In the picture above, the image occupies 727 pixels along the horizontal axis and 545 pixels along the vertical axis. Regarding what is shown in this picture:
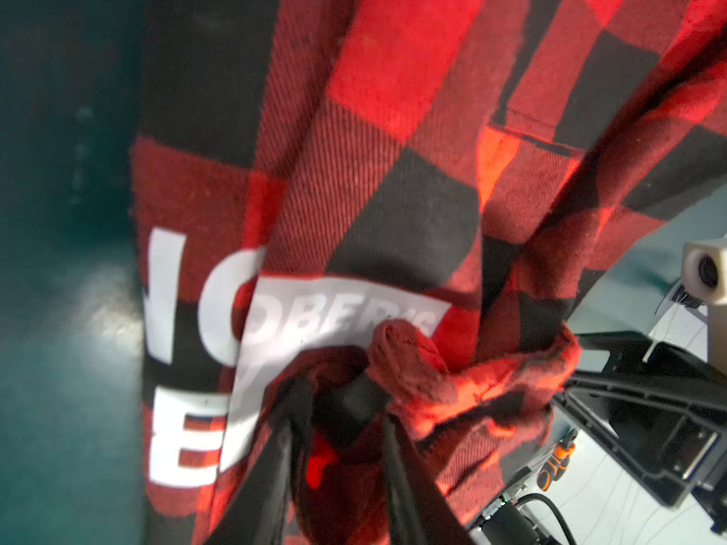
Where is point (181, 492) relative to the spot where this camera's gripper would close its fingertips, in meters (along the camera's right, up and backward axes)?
(-0.052, -0.020, -0.004)

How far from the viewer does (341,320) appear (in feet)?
0.296

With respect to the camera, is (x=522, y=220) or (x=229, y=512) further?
(x=522, y=220)

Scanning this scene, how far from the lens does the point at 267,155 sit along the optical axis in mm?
62

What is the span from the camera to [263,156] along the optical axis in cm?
6.2

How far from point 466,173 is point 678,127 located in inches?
4.06

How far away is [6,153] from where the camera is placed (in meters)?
0.053

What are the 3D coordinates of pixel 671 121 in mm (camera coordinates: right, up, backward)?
(115, 53, -123)

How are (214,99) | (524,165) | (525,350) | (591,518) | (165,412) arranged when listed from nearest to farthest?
(214,99), (165,412), (524,165), (525,350), (591,518)

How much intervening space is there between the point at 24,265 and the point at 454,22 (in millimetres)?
107

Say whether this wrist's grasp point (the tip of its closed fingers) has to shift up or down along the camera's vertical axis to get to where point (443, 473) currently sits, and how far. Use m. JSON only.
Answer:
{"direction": "down", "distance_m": 0.020}

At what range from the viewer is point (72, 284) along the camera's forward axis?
6.9 cm

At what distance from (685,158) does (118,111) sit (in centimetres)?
19.8

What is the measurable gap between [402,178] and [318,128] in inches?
0.92

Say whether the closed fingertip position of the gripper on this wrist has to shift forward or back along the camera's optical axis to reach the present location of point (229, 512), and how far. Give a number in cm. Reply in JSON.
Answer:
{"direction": "back", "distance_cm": 3.4}

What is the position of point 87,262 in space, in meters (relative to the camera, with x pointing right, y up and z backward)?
(-0.067, 0.002, -0.069)

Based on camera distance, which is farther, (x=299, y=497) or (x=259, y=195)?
(x=299, y=497)

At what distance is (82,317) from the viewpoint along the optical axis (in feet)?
0.241

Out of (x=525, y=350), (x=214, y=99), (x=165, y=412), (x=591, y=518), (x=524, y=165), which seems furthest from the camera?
(x=591, y=518)

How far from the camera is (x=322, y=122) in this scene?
6.6cm

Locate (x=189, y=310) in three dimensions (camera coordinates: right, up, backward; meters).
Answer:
(-0.043, -0.009, -0.071)

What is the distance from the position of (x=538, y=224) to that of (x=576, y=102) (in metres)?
0.042

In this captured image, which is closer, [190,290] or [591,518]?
[190,290]

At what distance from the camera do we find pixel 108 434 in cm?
9.4

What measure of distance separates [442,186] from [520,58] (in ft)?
0.129

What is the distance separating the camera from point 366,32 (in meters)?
0.060

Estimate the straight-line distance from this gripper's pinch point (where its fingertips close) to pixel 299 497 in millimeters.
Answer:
17
